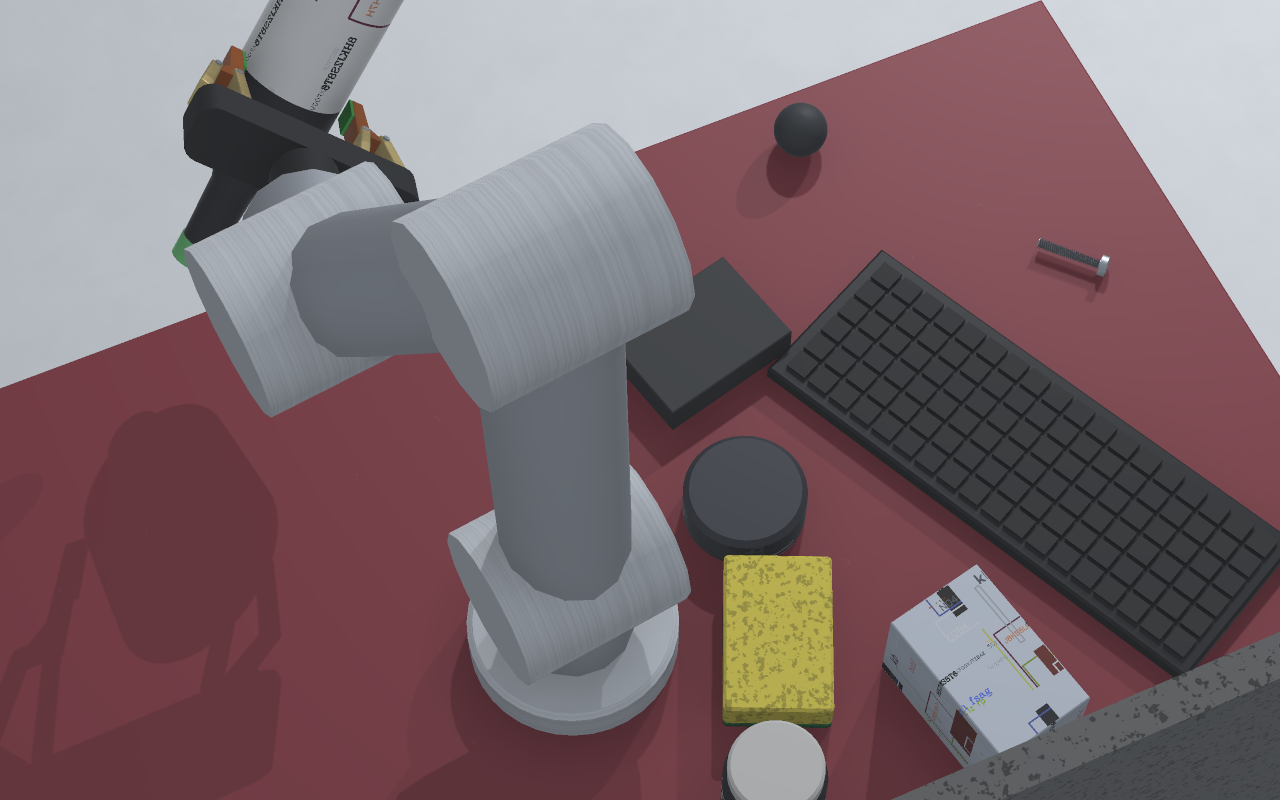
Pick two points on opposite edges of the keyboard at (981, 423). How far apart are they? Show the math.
Actual size ≈ 35.7 cm
Edge pixels: (826, 308), (1239, 614)
Size in pixels = √((1239 − 826)² + (614 − 308)²) = 514 px
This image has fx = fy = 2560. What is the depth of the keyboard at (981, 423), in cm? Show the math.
Depth = focal length × actual size ÷ size in pixels = 2560 × 35.7 ÷ 514 = 177.8 cm
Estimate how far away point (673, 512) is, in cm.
176.4
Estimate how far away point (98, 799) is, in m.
1.670
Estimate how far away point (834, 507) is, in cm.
176.5
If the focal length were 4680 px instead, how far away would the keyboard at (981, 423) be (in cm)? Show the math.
Depth = focal length × actual size ÷ size in pixels = 4680 × 35.7 ÷ 514 = 325.1 cm
